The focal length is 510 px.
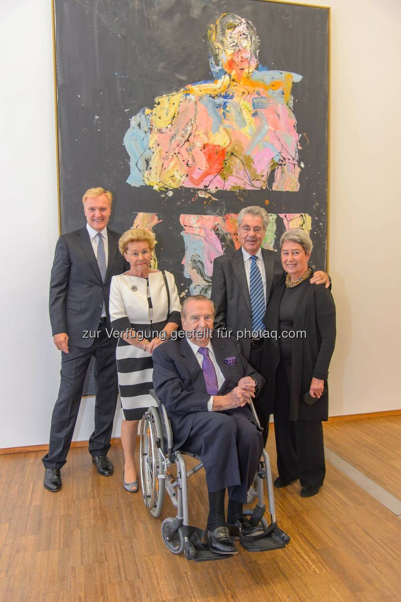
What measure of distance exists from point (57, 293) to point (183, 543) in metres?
1.61

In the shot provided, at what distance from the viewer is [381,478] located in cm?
312

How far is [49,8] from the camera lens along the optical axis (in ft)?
10.8

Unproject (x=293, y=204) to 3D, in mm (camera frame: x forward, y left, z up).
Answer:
(3852, -700, 728)

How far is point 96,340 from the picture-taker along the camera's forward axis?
3.17 m

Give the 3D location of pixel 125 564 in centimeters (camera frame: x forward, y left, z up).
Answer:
(231, 34, -119)

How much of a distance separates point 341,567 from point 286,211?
2.44 m

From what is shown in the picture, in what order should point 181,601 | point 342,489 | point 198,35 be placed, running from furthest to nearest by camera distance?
point 198,35 → point 342,489 → point 181,601

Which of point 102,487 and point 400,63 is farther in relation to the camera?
point 400,63

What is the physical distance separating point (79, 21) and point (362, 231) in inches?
101

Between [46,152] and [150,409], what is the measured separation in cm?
192

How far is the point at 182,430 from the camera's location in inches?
94.6

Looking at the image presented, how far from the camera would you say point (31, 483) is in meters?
3.14

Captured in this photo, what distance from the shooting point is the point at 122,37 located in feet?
11.2

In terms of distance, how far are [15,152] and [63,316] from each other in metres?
1.17

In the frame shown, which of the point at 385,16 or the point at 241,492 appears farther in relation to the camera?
the point at 385,16

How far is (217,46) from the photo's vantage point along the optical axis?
3.59 m

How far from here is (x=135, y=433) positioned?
121 inches

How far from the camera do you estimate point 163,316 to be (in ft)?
9.66

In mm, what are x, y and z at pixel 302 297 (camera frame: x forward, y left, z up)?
(2826, -565, 17)

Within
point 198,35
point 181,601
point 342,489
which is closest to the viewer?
point 181,601

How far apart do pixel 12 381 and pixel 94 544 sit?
147cm

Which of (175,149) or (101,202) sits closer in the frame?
(101,202)
